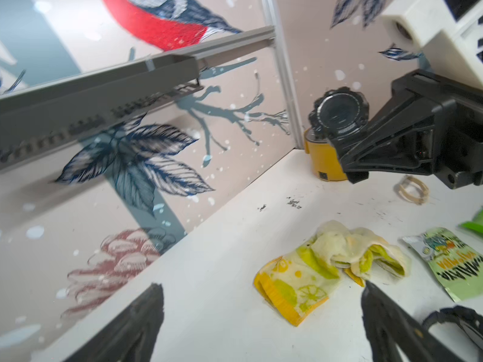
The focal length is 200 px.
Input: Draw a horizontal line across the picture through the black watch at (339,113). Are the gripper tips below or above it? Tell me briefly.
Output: The gripper tips appear below the black watch at (339,113) in the picture.
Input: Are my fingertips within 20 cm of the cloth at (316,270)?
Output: no
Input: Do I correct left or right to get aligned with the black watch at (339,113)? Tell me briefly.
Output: Right, that's it.
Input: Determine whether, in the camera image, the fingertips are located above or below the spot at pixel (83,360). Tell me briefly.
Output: In the camera image, the fingertips are above the spot at pixel (83,360).
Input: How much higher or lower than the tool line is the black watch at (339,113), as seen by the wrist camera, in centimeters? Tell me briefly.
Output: Offset is 5.1 cm up.
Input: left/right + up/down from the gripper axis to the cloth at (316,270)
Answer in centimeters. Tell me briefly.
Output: The gripper should go 10.0 cm right and 21.7 cm down.
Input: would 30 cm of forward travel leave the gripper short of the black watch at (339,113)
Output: no
